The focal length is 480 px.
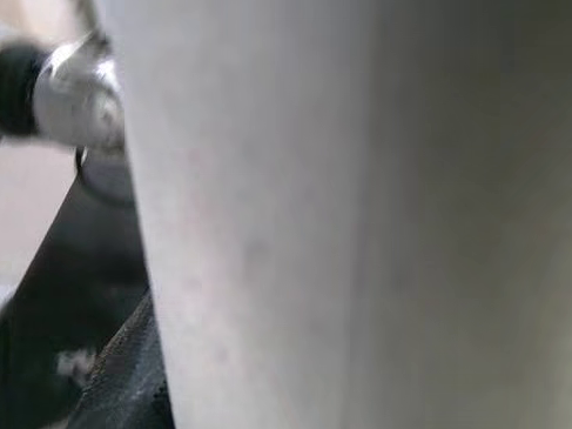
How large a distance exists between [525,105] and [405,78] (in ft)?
0.04

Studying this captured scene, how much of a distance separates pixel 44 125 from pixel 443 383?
297 millimetres

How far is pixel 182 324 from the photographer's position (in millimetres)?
64

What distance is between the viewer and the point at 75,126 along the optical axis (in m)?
0.27

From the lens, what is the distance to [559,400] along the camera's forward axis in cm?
6.1

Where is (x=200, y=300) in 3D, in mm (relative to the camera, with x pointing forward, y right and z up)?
(60, -11, -11)

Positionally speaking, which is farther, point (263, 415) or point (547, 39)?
point (263, 415)

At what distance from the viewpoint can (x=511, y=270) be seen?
1.98 inches

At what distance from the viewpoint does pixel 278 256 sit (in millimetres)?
53

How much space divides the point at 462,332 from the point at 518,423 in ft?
0.06

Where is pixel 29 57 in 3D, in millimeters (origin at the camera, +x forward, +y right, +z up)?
(297, -164, 101)

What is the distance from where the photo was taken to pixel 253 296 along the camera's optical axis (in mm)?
56

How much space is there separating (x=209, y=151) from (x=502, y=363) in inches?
1.63

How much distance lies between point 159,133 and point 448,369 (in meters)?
0.04

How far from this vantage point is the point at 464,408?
0.194 ft

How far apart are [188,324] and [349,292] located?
0.076ft

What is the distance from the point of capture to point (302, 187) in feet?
0.16

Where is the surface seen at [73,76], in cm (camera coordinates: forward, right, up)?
(26.9, -12.3, 7.9)

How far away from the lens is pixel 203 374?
0.06 m
